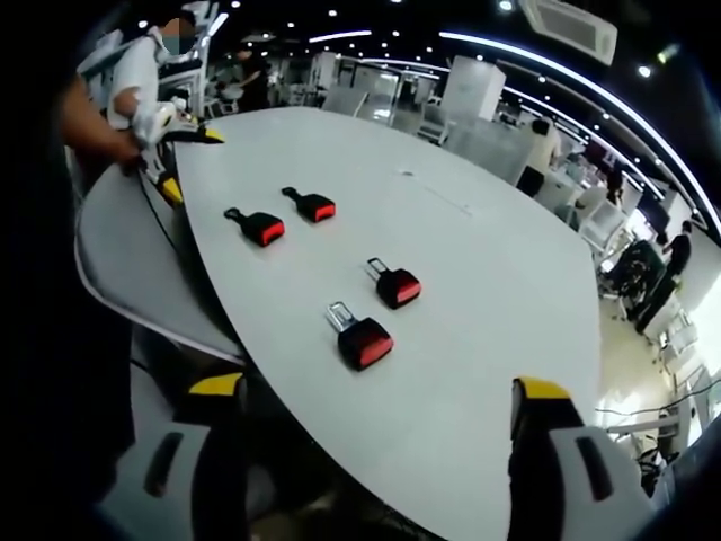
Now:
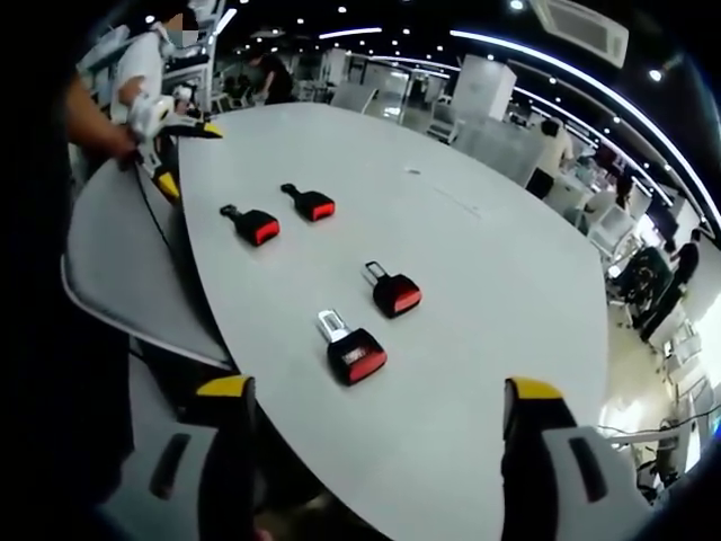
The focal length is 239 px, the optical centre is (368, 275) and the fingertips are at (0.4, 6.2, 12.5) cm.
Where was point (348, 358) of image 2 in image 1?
[357, 345]
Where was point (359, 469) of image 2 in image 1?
[373, 451]
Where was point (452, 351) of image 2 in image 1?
[452, 339]
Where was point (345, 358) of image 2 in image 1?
[354, 346]
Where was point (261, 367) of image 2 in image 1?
[276, 358]
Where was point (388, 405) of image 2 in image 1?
[396, 388]
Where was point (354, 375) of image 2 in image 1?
[364, 361]
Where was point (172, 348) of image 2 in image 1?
[190, 344]
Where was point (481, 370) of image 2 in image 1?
[480, 359]
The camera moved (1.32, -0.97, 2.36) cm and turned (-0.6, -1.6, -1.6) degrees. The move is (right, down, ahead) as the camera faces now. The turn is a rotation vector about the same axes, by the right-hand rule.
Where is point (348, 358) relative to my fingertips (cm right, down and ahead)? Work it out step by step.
Same point in image 1: (357, 345)
Lens distortion: too large to triangulate
Estimated depth ≈ 22.0 cm
Right of the camera ≈ -2.0 cm
Down from the camera ≈ 8.0 cm
Offset = (right, down, depth) − fingertips = (-2.0, 8.0, 22.0) − (0.4, 6.2, 12.5) = (-2.4, 1.8, 9.5) cm
Would the fingertips close on that exact spot? no
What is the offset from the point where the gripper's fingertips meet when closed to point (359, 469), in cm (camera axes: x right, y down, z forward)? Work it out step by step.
Same point in image 1: (373, 451)
Lens distortion: too large to triangulate
Estimated depth ≈ 16.4 cm
Right of the camera ≈ -0.8 cm
Down from the camera ≈ 17.7 cm
Offset = (right, down, depth) − fingertips = (-0.8, 17.7, 16.4) − (0.4, 6.2, 12.5) = (-1.2, 11.5, 3.9) cm
Would the fingertips close on that exact spot? no
